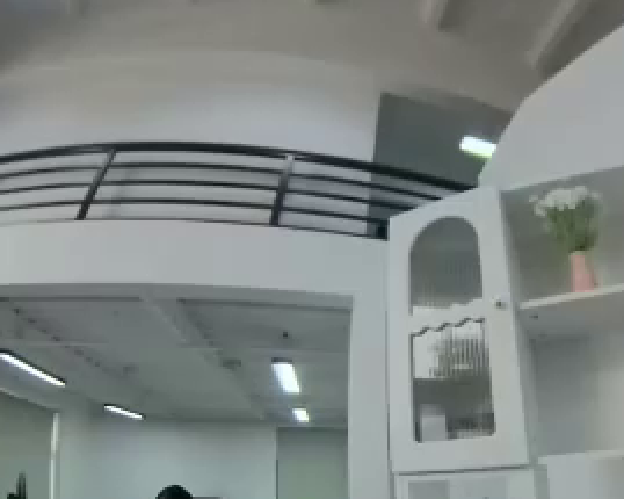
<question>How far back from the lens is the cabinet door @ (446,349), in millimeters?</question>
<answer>666 millimeters</answer>
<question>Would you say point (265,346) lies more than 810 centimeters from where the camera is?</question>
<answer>no</answer>
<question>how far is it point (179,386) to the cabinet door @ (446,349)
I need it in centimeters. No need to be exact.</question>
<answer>475 centimeters</answer>
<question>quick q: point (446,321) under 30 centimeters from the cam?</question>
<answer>no</answer>
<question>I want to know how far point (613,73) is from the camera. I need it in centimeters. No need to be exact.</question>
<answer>133 centimeters</answer>
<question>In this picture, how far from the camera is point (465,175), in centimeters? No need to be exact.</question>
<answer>379 centimeters</answer>
